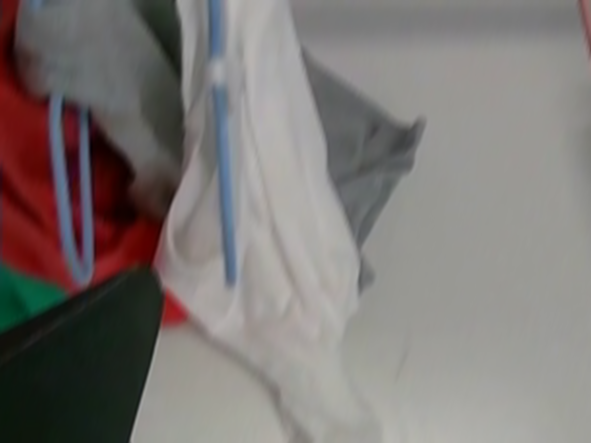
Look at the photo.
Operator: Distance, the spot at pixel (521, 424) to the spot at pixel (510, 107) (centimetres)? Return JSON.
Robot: {"result_cm": 27.6}
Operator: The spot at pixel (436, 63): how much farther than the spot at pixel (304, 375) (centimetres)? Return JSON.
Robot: {"result_cm": 14.8}
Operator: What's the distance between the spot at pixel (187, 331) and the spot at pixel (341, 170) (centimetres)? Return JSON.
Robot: {"result_cm": 16.3}
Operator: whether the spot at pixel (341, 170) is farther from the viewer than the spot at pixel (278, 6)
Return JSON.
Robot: {"result": true}
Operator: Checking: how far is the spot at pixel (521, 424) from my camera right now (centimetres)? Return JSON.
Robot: {"result_cm": 56.7}
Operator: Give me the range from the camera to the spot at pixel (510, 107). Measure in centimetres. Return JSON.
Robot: {"result_cm": 66.7}
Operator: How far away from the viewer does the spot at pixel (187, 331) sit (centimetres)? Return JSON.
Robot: {"result_cm": 55.3}
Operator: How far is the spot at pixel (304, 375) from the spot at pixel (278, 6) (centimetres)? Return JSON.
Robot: {"result_cm": 24.4}
